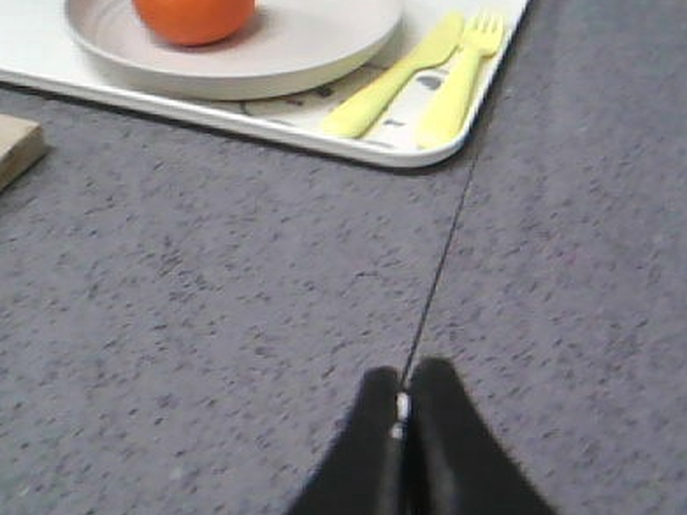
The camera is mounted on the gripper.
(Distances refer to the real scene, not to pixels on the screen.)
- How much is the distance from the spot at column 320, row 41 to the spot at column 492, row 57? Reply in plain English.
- 10.7 centimetres or so.
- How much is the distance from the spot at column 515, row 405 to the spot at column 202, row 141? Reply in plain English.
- 22.0 centimetres or so.
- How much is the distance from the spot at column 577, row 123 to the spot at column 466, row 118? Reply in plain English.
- 6.7 centimetres or so.
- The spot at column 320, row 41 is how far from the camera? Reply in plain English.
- I'd estimate 52.9 centimetres.
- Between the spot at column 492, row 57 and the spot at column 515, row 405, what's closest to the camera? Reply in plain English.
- That's the spot at column 515, row 405.
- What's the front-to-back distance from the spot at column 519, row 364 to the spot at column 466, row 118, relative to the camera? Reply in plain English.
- 11.9 centimetres, approximately.
